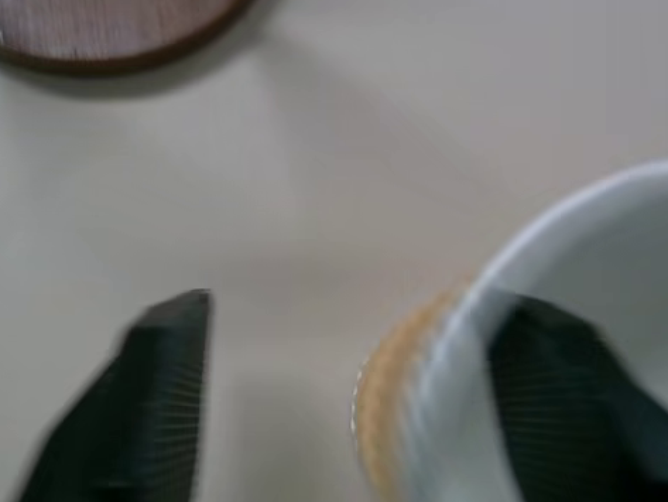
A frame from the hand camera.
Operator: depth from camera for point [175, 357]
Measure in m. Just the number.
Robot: 0.07
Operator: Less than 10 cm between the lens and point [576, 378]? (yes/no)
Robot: yes
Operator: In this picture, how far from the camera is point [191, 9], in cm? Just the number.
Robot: 14
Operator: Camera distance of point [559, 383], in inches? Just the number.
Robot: 3
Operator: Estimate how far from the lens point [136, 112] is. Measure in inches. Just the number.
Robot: 6
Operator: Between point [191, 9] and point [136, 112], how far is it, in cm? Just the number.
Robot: 3
